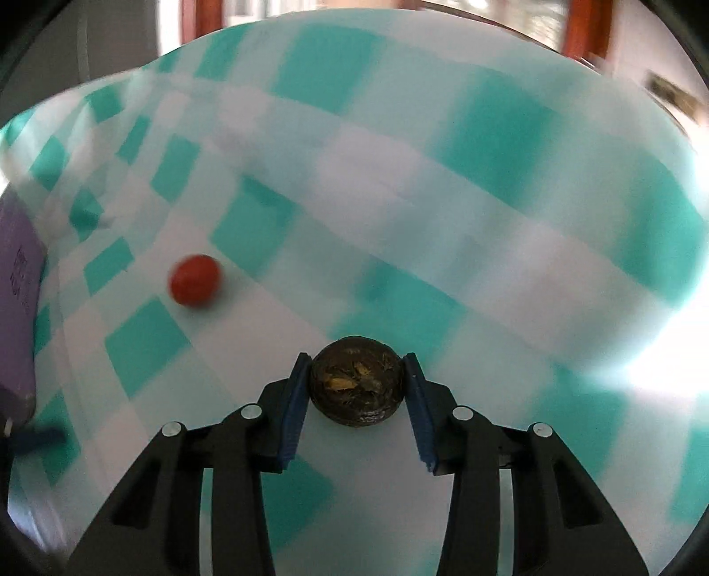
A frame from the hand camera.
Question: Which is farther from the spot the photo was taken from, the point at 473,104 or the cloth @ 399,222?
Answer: In this photo, of the point at 473,104 and the cloth @ 399,222, the more distant one is the cloth @ 399,222.

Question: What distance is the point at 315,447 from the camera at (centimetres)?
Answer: From the viewpoint of this photo, the point at 315,447 is 10.8 cm away.

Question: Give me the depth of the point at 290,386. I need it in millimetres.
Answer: The depth of the point at 290,386 is 92 mm.

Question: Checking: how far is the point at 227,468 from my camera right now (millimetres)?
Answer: Along the camera's viewing axis, the point at 227,468 is 53 mm out.

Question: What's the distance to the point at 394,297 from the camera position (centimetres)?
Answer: In camera coordinates, the point at 394,297 has a depth of 14.1 cm.

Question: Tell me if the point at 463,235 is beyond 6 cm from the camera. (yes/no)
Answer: Yes.

